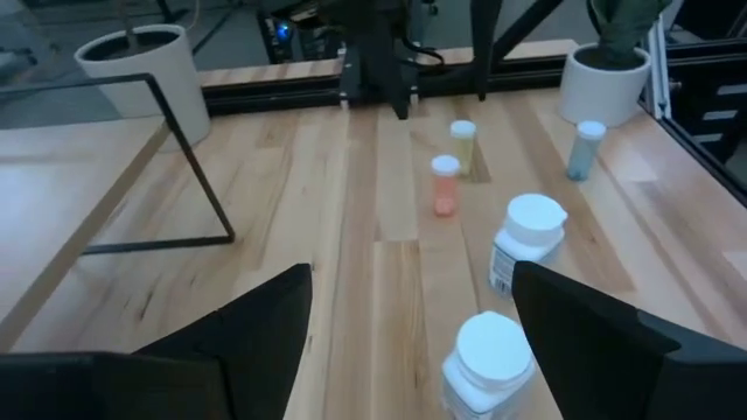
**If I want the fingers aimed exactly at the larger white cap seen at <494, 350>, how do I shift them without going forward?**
0.053 meters right / 0.083 meters down.

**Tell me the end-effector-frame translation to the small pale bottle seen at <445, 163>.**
0.054 meters right / 0.023 meters down / 0.262 meters forward.

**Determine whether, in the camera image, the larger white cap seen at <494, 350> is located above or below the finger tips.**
Below.

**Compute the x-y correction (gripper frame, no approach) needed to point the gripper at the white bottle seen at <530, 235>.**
0.098 meters right / 0.050 meters down.

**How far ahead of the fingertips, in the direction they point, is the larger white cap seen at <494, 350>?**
0.069 meters.

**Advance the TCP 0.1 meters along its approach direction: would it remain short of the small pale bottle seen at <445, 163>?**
Yes.

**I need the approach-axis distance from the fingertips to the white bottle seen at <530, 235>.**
0.151 meters.

